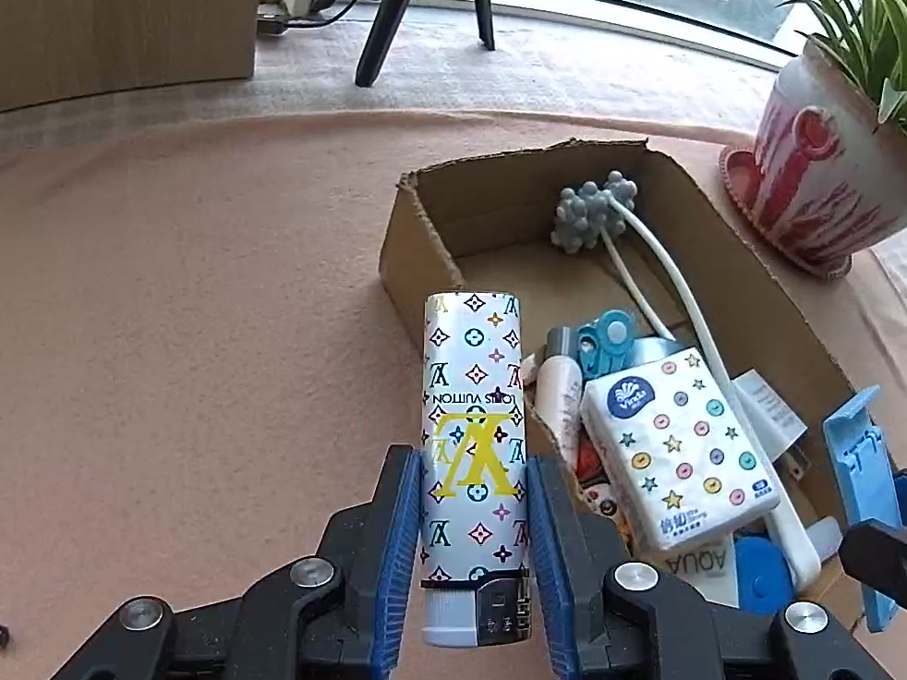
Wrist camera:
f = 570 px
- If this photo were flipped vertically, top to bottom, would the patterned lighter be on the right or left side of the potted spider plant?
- Left
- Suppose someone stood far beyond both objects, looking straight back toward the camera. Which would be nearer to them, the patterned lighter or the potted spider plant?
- The potted spider plant
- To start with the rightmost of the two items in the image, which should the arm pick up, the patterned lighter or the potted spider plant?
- The potted spider plant
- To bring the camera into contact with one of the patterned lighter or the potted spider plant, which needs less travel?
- The patterned lighter
